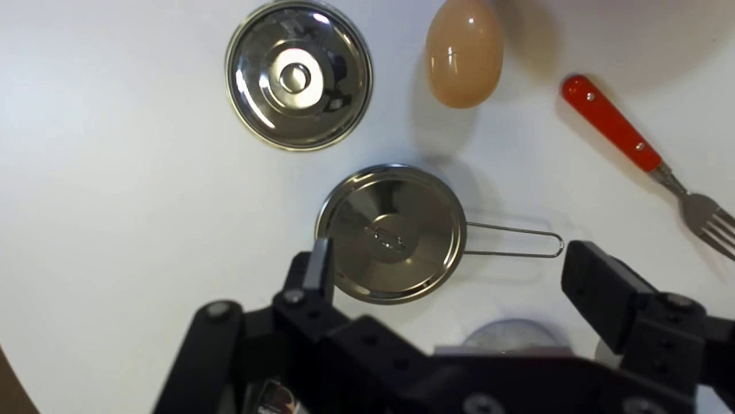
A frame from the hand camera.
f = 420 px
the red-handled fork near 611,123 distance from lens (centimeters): 27.0
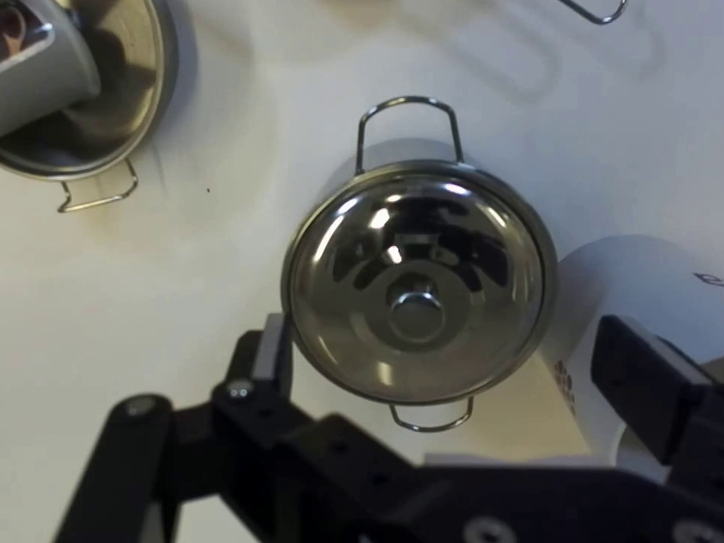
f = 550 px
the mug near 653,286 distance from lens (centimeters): 21.5
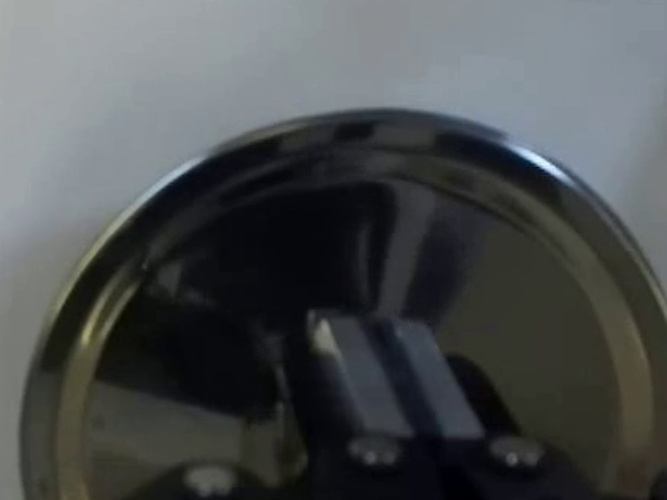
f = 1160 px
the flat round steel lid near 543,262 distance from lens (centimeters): 18.6
